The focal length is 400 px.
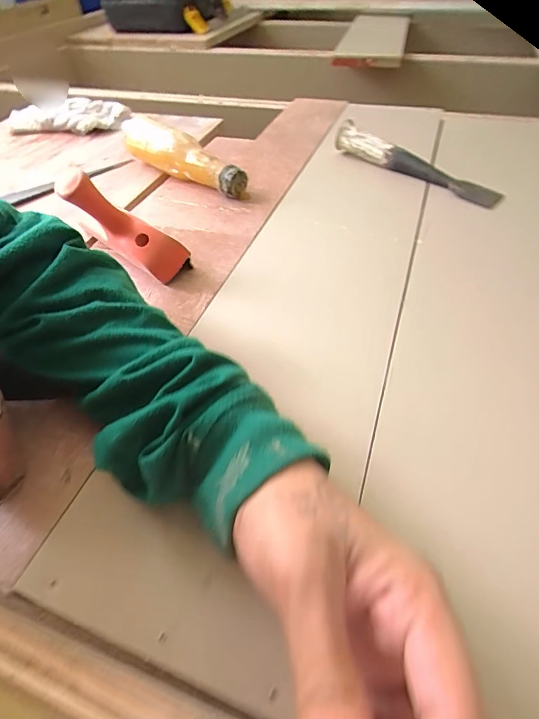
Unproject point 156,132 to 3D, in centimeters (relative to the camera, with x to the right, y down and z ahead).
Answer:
(-13.3, -26.7, 46.9)

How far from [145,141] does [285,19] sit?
1196 millimetres

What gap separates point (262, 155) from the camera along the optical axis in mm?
527

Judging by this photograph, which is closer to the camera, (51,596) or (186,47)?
(51,596)

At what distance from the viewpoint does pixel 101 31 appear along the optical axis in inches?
44.16

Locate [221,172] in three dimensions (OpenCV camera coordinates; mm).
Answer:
(-52, -203, 431)

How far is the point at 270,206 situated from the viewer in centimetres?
43.5

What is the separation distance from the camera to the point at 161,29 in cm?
107.6

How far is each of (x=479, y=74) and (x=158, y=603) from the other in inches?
45.25

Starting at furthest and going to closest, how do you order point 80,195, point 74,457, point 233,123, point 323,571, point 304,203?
point 233,123, point 304,203, point 80,195, point 74,457, point 323,571

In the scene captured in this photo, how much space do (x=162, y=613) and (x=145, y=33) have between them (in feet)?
4.61

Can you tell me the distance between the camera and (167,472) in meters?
0.18

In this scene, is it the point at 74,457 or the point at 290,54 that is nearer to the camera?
the point at 74,457

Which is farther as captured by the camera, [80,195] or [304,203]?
[304,203]

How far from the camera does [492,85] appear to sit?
0.91m

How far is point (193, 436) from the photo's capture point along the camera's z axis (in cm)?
18.3

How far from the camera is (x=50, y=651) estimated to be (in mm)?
150

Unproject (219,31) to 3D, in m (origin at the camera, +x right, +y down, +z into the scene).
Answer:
(-0.142, -0.930, 1.129)

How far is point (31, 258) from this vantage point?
21.8 cm

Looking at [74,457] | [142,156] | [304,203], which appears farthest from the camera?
[142,156]

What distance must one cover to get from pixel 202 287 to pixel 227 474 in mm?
212

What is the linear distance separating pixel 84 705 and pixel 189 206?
1.387 ft

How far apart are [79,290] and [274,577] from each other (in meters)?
0.18
